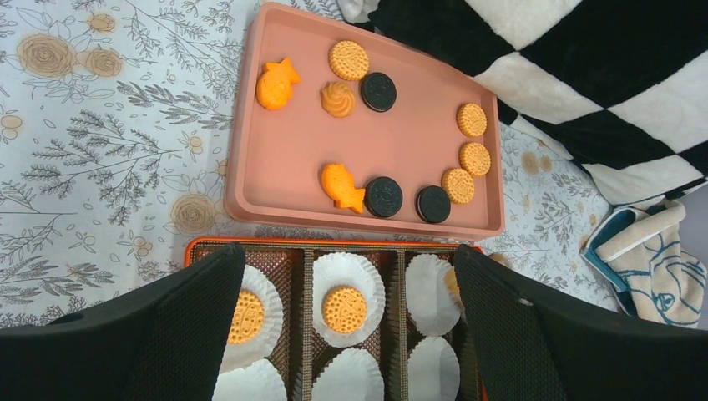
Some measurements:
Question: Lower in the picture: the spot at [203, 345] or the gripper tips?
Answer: The spot at [203, 345] is lower in the picture.

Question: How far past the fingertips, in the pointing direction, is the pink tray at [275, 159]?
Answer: 7.5 inches in the pointing direction.

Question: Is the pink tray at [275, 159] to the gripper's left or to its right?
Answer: Going by the photo, left.

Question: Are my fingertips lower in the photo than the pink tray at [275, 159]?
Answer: Yes.

